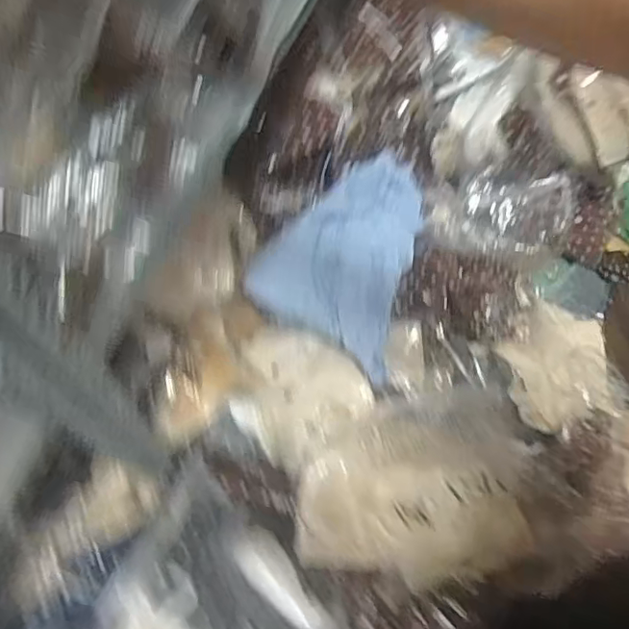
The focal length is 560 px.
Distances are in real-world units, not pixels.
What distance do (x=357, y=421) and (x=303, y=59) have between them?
60.8 cm

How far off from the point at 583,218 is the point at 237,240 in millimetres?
733

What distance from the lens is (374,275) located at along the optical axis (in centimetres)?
95.6

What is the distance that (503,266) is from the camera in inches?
41.23

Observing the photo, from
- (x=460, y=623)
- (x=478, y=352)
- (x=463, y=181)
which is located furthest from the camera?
(x=463, y=181)

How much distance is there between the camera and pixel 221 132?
1.729ft

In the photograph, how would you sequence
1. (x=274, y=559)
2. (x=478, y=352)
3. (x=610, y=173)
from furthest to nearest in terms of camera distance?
(x=610, y=173)
(x=478, y=352)
(x=274, y=559)

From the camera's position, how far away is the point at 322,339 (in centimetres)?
97.3

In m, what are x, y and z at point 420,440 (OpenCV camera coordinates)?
(0.151, 0.180, 0.794)

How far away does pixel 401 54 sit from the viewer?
103.3 cm

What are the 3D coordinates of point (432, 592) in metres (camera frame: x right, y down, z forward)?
(0.183, 0.433, 0.866)

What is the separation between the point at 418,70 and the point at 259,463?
0.769m

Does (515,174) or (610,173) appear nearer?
(515,174)

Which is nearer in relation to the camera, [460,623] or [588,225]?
[460,623]

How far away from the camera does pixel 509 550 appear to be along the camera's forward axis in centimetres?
85.9

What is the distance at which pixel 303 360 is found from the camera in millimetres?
961

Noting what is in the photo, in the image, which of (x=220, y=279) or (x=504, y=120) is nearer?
(x=220, y=279)

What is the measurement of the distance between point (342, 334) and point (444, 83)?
0.532 metres

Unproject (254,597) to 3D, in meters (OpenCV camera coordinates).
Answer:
(-0.088, 0.413, 0.812)

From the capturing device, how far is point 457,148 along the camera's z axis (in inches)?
41.77

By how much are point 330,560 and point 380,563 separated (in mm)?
80

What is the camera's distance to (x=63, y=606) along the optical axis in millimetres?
644

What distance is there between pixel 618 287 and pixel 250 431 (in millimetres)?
827
